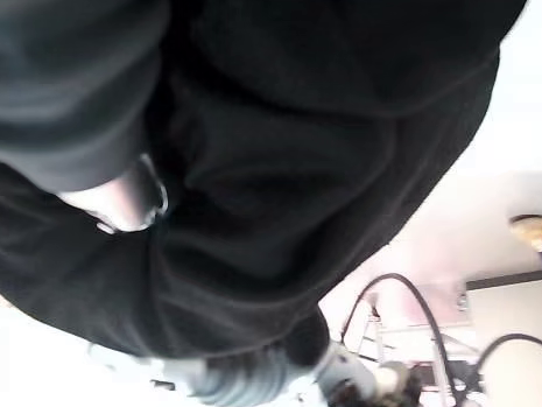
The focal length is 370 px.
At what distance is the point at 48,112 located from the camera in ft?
0.238

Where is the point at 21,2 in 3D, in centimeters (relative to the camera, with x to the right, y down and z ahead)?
(-3.9, -3.2, 5.2)

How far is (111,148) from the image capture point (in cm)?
9.3

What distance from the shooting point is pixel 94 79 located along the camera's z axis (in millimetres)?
72

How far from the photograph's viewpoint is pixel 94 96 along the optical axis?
7.5cm

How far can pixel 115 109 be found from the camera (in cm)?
8.1

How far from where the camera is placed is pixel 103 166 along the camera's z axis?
0.098m

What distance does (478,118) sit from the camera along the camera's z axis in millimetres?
143

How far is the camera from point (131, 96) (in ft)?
0.283

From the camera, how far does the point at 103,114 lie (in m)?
0.080
